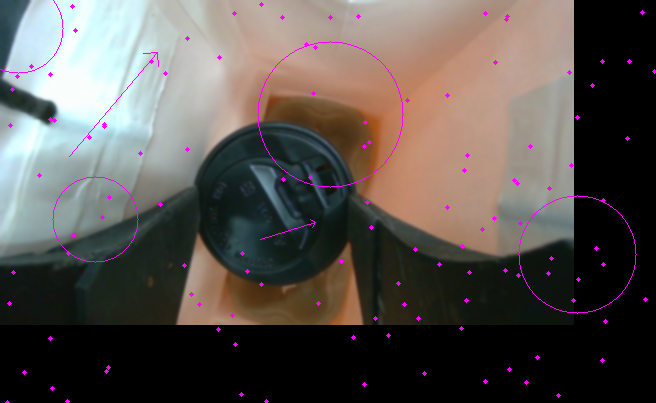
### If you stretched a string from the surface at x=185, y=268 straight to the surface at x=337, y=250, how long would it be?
2.8 inches

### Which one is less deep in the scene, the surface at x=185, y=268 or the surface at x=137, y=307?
The surface at x=137, y=307

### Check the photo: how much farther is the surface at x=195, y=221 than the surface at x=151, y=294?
1.7 inches

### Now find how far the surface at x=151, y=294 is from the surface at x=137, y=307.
0.4 inches

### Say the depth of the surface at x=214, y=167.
5.9 inches

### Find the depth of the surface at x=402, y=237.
3.3 inches

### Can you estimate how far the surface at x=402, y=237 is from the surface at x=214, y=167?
3.8 inches

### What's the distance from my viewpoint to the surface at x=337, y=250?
5.6 inches

